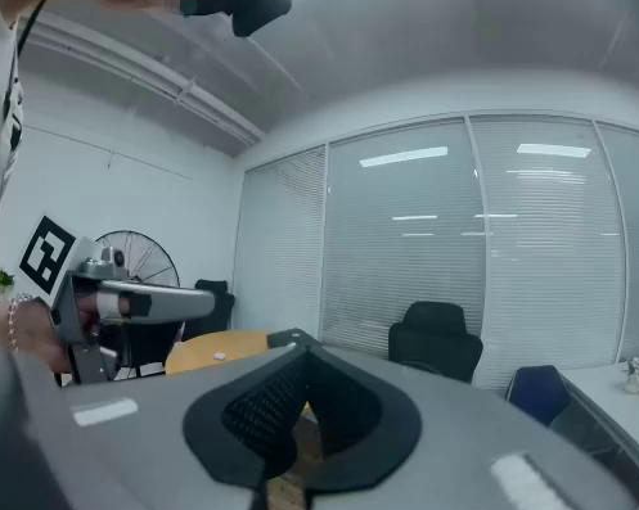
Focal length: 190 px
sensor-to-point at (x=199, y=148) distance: 185 centimetres
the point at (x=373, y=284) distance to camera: 125 centimetres
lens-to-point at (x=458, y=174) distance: 102 centimetres
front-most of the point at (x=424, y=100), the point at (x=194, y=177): the point at (x=424, y=100)
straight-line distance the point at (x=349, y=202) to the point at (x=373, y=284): 62 centimetres
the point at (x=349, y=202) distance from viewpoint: 141 centimetres
